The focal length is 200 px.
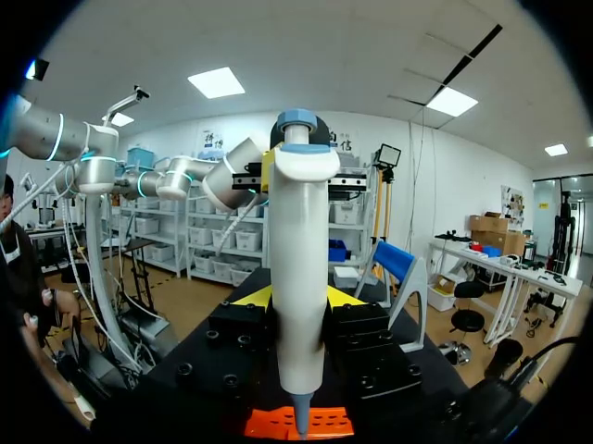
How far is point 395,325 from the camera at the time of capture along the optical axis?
1.694 ft

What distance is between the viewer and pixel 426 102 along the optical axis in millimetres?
1882

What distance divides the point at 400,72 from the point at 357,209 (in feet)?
5.44

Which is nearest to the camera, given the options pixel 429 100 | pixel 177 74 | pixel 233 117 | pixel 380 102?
pixel 177 74

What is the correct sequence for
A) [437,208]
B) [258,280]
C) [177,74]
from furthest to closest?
1. [437,208]
2. [177,74]
3. [258,280]

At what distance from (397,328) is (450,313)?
201.6 centimetres

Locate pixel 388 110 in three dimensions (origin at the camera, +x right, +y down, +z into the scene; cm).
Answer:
(130.1, -156.8, 237.1)

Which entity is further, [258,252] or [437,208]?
[437,208]

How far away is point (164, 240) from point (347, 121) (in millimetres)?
3298

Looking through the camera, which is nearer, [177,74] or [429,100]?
[177,74]

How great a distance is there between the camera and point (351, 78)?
177.7 centimetres

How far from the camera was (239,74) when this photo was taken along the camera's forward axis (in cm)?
177.9

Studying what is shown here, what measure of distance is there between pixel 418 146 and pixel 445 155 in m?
0.57

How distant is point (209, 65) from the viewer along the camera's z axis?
4.944ft

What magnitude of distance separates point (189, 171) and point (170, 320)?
5.077ft

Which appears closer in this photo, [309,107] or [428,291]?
[428,291]

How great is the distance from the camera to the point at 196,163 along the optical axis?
734 mm

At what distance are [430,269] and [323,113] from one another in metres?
2.92

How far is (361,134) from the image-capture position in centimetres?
263.8

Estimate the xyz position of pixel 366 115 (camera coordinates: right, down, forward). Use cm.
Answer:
(101.9, -157.2, 261.8)

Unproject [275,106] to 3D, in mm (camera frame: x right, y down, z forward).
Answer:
(-381, -1678, 2639)

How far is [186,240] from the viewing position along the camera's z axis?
2.34 m

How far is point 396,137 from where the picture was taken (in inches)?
102.11
